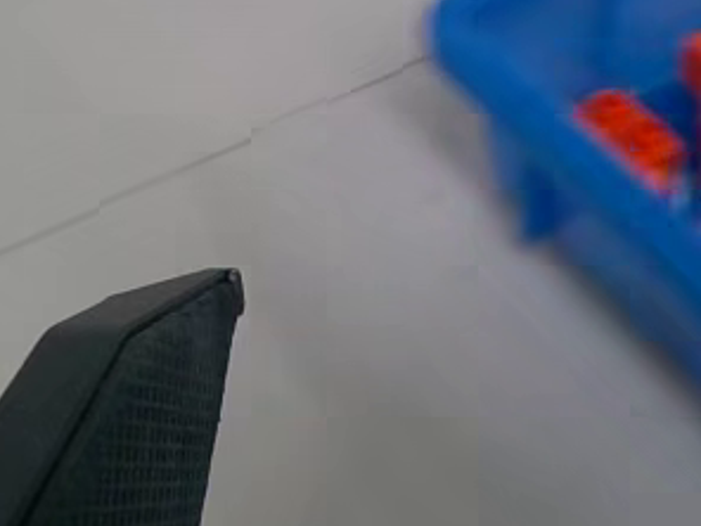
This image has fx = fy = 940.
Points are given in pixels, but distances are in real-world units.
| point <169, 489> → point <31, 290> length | 201 mm |
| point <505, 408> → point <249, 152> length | 118 mm |
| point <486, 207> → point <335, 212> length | 43 mm |
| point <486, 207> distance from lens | 259 mm |
